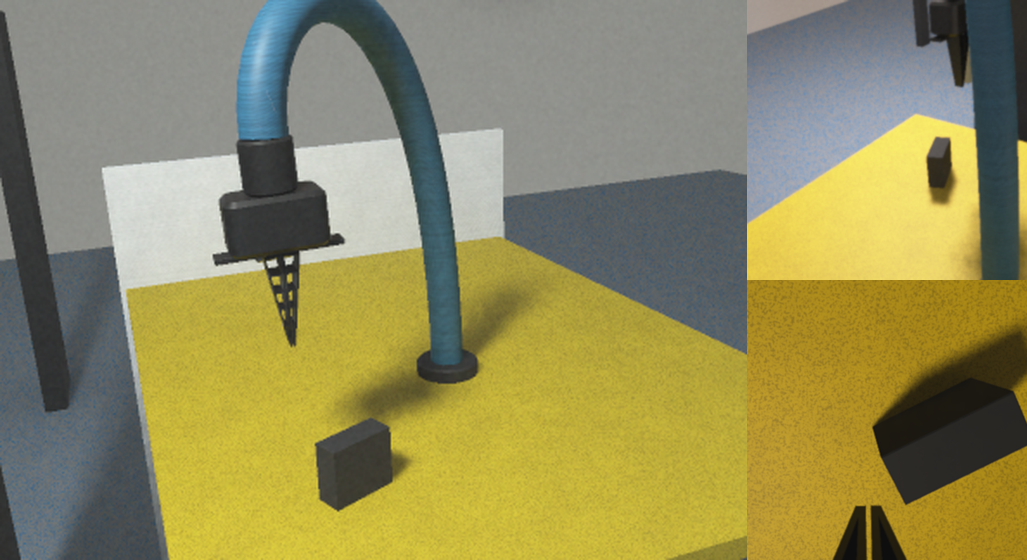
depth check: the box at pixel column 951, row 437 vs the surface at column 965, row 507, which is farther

That would be the surface at column 965, row 507.

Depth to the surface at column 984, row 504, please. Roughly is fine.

29 cm, roughly.

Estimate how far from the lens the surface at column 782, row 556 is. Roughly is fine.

28 cm, roughly.

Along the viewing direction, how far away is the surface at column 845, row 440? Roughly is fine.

Maybe 27 cm.

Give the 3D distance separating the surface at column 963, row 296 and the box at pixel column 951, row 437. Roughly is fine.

I'd say 11 cm.

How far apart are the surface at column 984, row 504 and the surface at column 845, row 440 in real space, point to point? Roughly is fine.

Approximately 12 cm.

